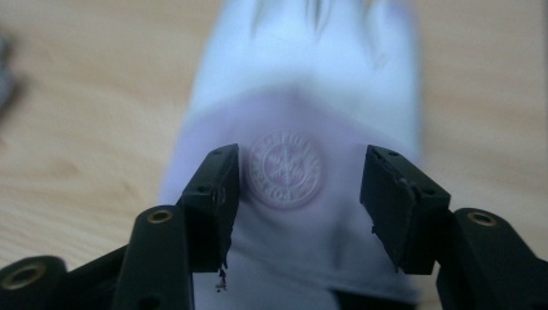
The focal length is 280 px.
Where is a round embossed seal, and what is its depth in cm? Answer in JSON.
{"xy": [284, 169], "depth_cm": 10.5}
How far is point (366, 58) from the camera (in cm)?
12.7
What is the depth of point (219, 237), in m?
0.074
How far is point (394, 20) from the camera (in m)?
0.139
